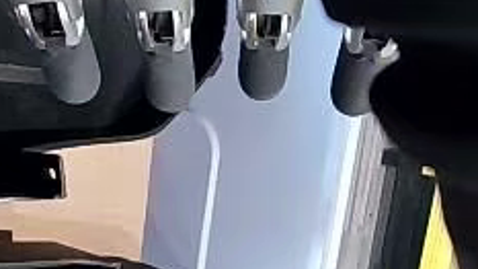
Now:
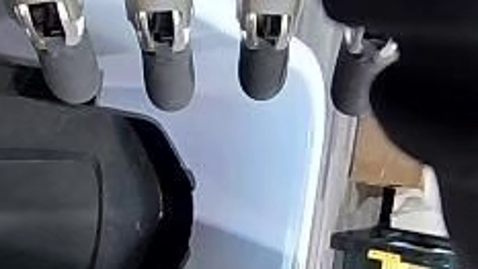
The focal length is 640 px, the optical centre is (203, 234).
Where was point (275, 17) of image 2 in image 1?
on the gripper
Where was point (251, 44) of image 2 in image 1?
on the gripper
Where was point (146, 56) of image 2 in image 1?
on the gripper
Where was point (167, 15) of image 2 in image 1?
on the gripper
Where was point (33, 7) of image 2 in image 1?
on the gripper
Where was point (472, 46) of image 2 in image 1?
on the gripper
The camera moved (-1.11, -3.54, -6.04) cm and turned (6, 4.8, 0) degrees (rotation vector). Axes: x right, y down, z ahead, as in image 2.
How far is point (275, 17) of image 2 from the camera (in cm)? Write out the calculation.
In image 1: it moves with the camera, so can't triangulate
Depth ≈ 16.1 cm
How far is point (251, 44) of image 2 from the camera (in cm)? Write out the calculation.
In image 1: it moves with the camera, so can't triangulate
Depth ≈ 17.2 cm
